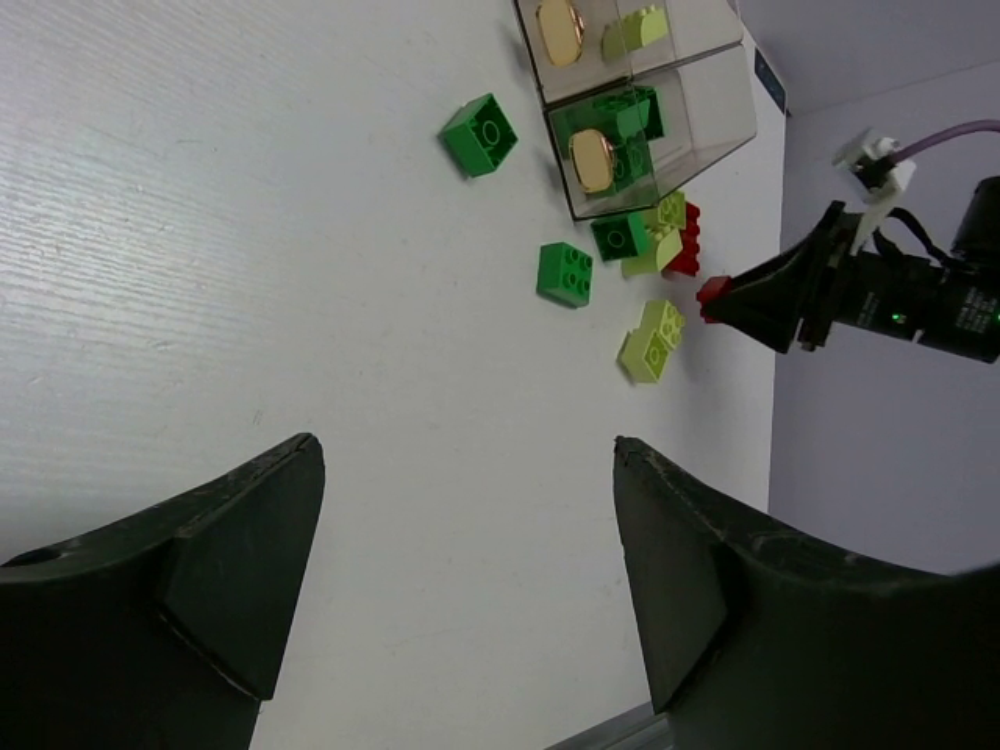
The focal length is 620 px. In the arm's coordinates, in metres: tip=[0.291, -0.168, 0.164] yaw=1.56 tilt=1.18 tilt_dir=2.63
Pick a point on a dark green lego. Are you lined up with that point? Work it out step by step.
Dark green lego: pixel (619, 235)
Going straight down, the gripper lands at: (195, 436)
Gap right in the picture: about 0.286 m
Gap up in the picture: about 0.141 m
Picture right, in the arm's axes = (cos(yaw), sin(yaw)) = (cos(1.56), sin(1.56)) = (0.011, 1.000)
Picture up, in the arm's axes = (-sin(yaw), cos(yaw)) = (-1.000, 0.011)
Move = gap right * picture right + gap up * picture up = 0.286 * (0.011, 1.000) + 0.141 * (-1.000, 0.011) = (-0.138, 0.288) m
New position = tip + move = (0.291, -0.168) + (-0.138, 0.288) = (0.153, 0.120) m
Length of the move = sqrt((-0.138)^2 + 0.288^2) = 0.319 m
Lined up (within 0.02 m)? 0.319 >= 0.02, so no
